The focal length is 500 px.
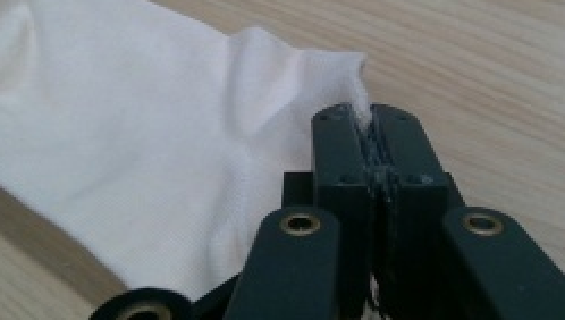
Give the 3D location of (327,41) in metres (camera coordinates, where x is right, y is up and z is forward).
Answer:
(0.018, 0.046, 0.189)

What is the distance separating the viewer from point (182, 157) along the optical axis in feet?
0.504

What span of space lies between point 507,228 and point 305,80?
95 mm

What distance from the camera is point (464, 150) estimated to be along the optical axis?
0.501ft

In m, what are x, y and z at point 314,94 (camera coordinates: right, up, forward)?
(0.010, 0.019, 0.144)

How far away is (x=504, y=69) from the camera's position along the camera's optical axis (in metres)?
0.168

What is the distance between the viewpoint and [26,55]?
0.182 metres

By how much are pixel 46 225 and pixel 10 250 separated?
13mm

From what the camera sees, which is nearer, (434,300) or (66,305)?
(434,300)

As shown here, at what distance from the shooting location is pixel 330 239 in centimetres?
6.9

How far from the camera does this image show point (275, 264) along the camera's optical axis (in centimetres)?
6.5

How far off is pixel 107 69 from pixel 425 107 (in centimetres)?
11.1

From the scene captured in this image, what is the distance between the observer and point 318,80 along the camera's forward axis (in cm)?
14.8

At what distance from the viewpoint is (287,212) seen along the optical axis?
7.5 centimetres

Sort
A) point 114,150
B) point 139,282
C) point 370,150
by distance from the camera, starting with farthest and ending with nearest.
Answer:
point 114,150, point 139,282, point 370,150

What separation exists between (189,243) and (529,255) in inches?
3.39

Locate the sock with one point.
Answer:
(125, 130)

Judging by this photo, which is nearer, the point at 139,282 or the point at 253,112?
the point at 139,282
